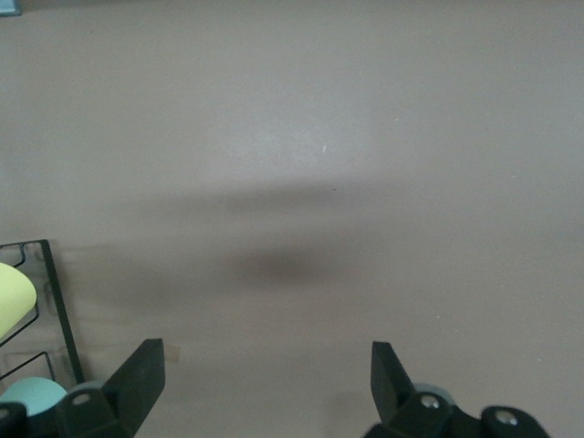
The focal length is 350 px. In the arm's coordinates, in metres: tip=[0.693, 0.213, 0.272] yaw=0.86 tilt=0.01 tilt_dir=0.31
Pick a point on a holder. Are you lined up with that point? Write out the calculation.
Holder: at (56, 301)
Where the gripper would land: (282, 242)
Offset right in the image ≈ -0.289 m
Offset up in the image ≈ -0.073 m
Image right, in the arm's axes = (cos(yaw), sin(yaw)) = (cos(0.86), sin(0.86)) = (0.652, 0.758)
Image up, in the arm's axes = (-sin(yaw), cos(yaw)) = (-0.758, 0.652)
Move = offset right × image right + offset up × image up = -0.289 × (0.652, 0.758) + (-0.073) × (-0.758, 0.652) = (-0.133, -0.267) m
New position = tip + move = (0.693, 0.213) + (-0.133, -0.267) = (0.560, -0.054) m
Distance to move = √((-0.133)² + (-0.267)²) = 0.298 m
Lined up (within 0.02 m)? 0.298 ≥ 0.02, so no
